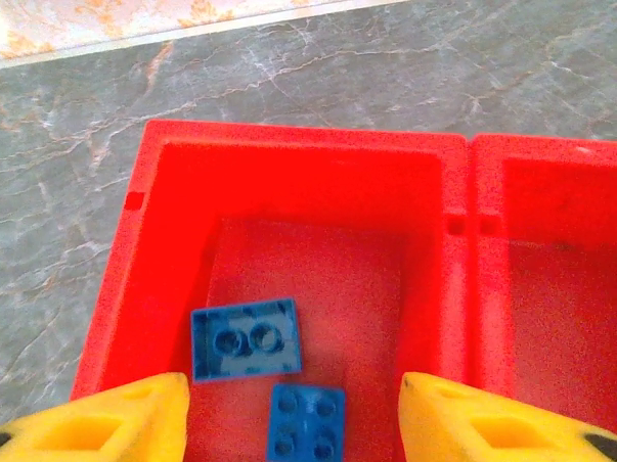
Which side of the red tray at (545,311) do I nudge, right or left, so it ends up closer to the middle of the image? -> right
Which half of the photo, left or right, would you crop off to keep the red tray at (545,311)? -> left
